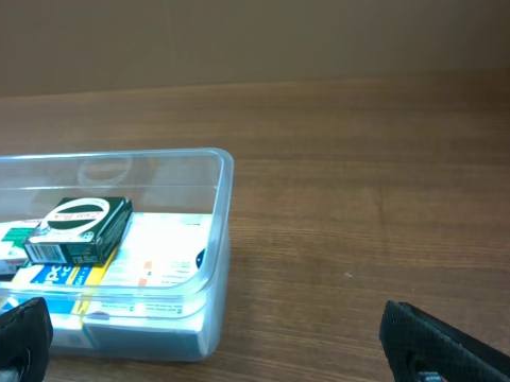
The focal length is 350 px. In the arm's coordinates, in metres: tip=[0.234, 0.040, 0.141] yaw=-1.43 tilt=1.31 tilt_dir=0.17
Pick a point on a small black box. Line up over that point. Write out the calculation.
Small black box: pixel (75, 237)
Spot straight below the gripper: below the image
Error right in the image ≈ -0.126 m
Error up in the image ≈ 0.128 m
Image right, in the arm's axes = (cos(yaw), sin(yaw)) = (cos(-1.43), sin(-1.43)) = (0.140, -0.990)
Image up, in the arm's axes = (-sin(yaw), cos(yaw)) = (0.990, 0.140)
Move = error right × image right + error up × image up = -0.126 × (0.140, -0.990) + 0.128 × (0.990, 0.140) = (0.109, 0.143) m
Goal = tip + move = (0.234, 0.040) + (0.109, 0.143) = (0.343, 0.183) m
Distance to move = √(0.109² + 0.143²) = 0.180 m
Already lined up (within 0.02 m)? 0.180 ≥ 0.02, so no
